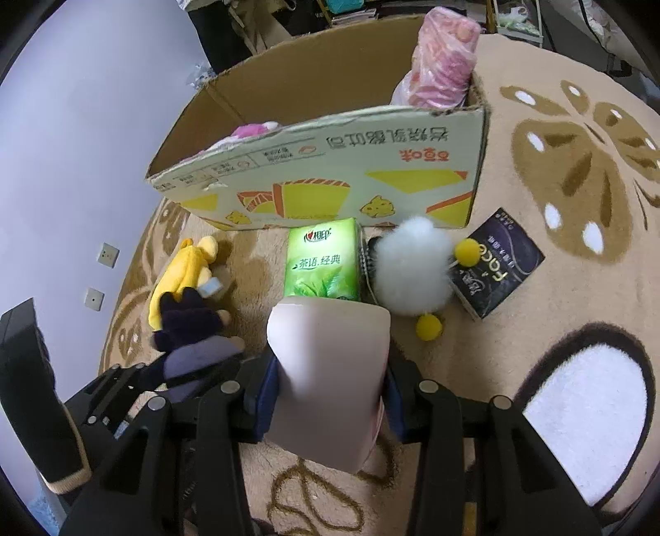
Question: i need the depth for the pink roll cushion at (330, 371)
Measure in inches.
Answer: 3.5 in.

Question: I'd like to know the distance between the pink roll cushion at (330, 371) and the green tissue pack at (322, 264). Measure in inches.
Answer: 3.5 in.

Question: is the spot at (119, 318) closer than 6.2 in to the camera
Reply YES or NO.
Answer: NO.

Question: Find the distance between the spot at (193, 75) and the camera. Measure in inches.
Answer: 30.4 in.

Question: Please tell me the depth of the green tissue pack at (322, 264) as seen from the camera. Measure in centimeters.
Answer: 16.8 cm.

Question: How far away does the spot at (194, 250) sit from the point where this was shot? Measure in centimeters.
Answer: 20.6 cm.

